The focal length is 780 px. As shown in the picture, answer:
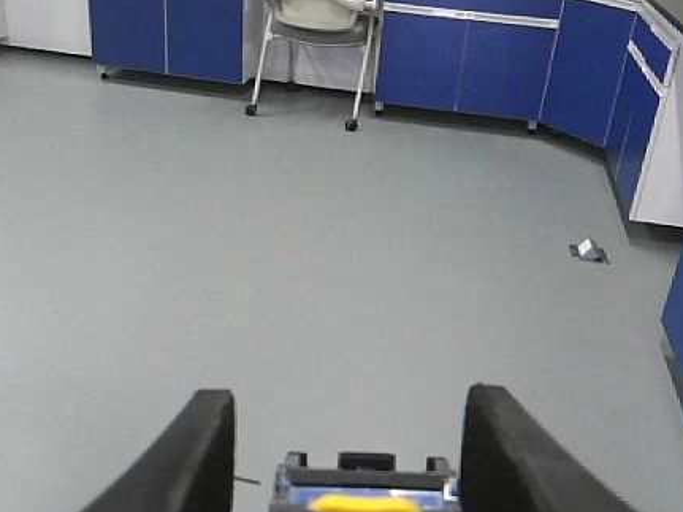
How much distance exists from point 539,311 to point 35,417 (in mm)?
1362

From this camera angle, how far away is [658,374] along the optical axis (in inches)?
79.29

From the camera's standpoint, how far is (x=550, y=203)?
9.919 feet

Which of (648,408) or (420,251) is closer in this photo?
(648,408)

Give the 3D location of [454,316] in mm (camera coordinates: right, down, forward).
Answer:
(315, 169, 2195)

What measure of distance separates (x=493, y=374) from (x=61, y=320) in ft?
3.613

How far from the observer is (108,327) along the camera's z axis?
6.589 feet

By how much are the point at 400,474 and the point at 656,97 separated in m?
2.740

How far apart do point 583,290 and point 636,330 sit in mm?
232

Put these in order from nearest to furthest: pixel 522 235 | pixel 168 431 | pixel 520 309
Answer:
pixel 168 431 → pixel 520 309 → pixel 522 235

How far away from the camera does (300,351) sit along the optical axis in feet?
6.478

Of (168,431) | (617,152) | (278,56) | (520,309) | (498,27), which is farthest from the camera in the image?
(278,56)

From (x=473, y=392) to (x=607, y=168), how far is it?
3.526m

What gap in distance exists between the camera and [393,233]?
2.657 m

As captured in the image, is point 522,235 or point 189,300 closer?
point 189,300

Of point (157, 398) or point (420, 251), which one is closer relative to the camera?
point (157, 398)

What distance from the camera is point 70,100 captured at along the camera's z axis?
3.729 metres

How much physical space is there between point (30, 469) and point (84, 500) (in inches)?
5.64

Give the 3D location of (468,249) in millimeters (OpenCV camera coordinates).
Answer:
(419, -21, 2590)

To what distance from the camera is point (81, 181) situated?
2851 mm

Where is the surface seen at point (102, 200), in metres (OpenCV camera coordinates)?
(-0.822, -0.191, 2.708)

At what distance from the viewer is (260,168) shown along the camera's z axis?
310.5 centimetres

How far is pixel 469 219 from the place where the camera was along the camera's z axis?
2.820 meters
